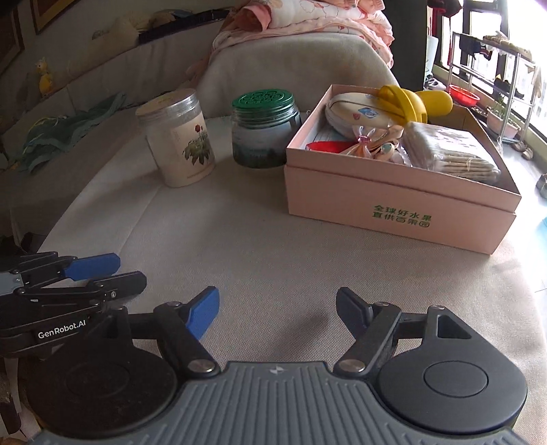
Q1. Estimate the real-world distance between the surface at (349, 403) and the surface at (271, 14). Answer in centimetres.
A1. About 43.8 cm apart.

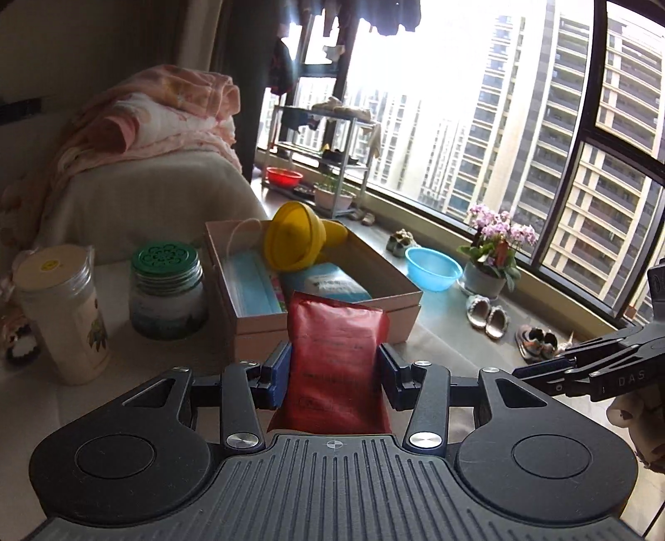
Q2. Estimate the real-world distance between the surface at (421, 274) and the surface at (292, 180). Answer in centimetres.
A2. About 152.3 cm apart.

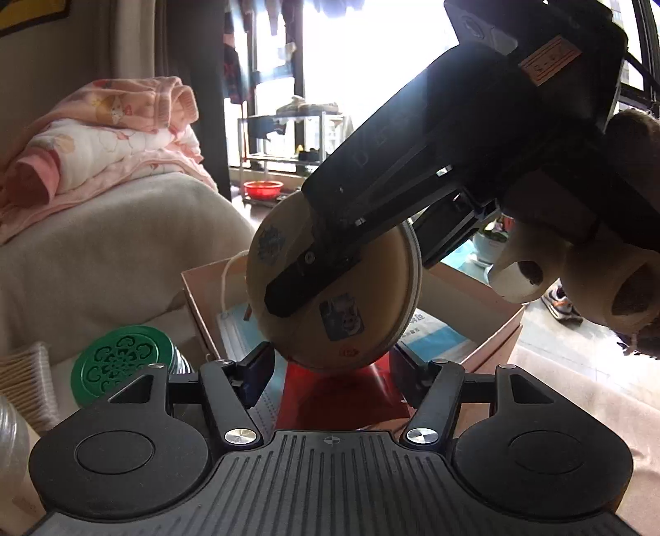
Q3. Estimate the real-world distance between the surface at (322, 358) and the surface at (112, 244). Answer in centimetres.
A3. About 23.1 cm apart.

